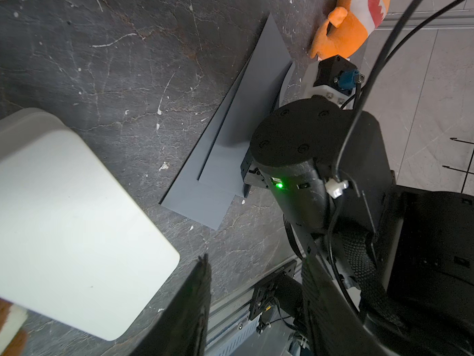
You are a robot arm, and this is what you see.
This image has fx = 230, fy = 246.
fingertips to the grey sheet at x=270, y=63 (metres):
0.02 to the right / 0.04 up / 0.28 forward
